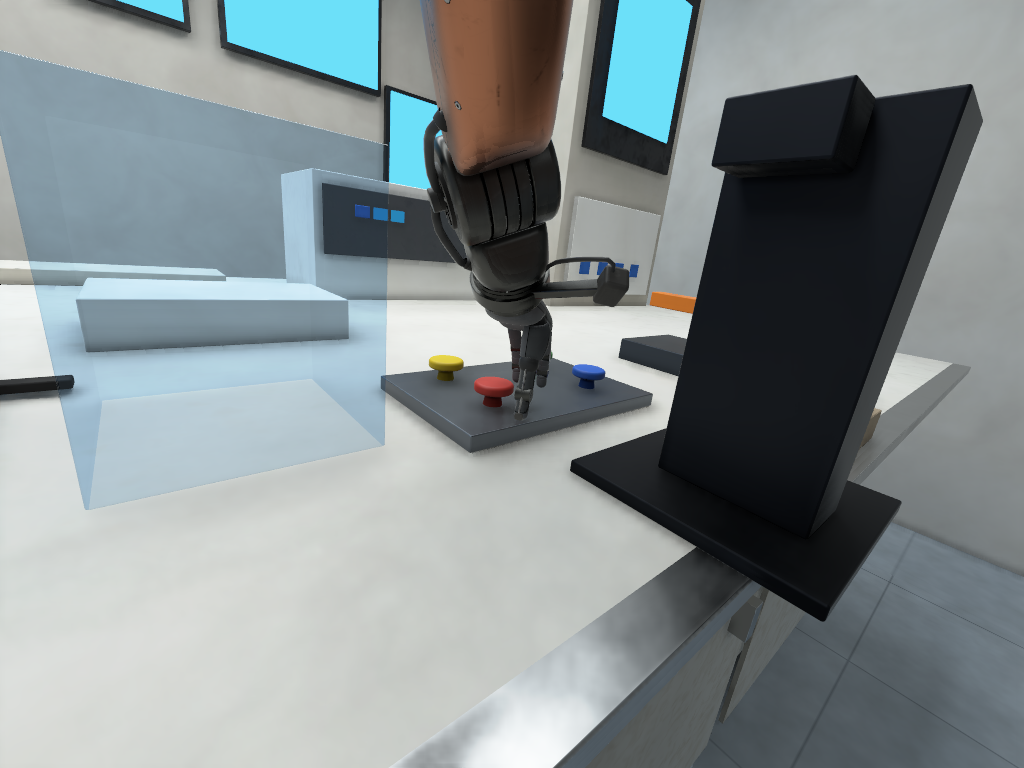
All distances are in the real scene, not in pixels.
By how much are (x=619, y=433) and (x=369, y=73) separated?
352.9cm

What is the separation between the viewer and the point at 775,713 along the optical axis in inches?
45.80

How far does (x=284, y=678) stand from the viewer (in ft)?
0.613

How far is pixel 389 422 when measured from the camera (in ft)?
1.481

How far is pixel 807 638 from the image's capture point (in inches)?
55.79

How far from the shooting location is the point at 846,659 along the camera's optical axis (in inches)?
53.30

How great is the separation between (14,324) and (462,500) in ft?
2.620

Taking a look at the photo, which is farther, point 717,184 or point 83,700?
point 717,184

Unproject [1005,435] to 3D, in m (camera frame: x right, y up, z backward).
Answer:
(2.107, -0.220, -1.848)

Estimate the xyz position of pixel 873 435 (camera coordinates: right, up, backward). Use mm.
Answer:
(475, -68, -569)

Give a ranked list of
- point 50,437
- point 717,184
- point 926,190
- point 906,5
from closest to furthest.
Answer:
point 926,190
point 50,437
point 906,5
point 717,184

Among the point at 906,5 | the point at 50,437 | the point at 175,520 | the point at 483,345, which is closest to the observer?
the point at 175,520

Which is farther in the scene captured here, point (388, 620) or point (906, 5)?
point (906, 5)

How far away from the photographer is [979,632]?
152.1cm

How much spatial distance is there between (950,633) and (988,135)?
77.33 inches

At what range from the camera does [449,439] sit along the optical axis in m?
0.427

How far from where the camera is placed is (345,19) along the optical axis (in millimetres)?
2825

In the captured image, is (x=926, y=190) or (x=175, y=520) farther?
(x=175, y=520)

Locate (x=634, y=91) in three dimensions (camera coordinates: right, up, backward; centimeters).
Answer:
(41.2, 98.4, -145.6)

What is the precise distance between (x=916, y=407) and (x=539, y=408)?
2.276 ft

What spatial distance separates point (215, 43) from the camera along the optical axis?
8.277ft

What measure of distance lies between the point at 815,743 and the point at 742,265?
140.6 cm

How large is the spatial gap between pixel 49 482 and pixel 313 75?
341.1cm
